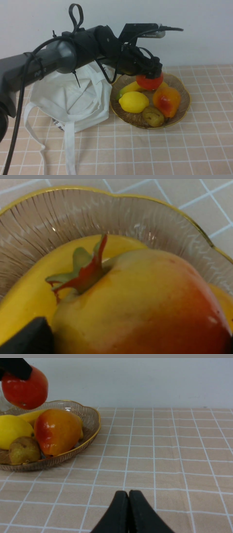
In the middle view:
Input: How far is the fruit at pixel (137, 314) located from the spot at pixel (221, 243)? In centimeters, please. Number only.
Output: 22.7
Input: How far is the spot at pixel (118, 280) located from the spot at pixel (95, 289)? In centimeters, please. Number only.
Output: 0.9
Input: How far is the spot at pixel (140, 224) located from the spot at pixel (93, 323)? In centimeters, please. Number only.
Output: 16.8
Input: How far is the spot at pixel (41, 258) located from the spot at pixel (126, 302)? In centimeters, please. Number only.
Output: 13.7
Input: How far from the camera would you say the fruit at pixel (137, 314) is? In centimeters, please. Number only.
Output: 9.9
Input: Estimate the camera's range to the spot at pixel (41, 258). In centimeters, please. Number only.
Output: 22.5
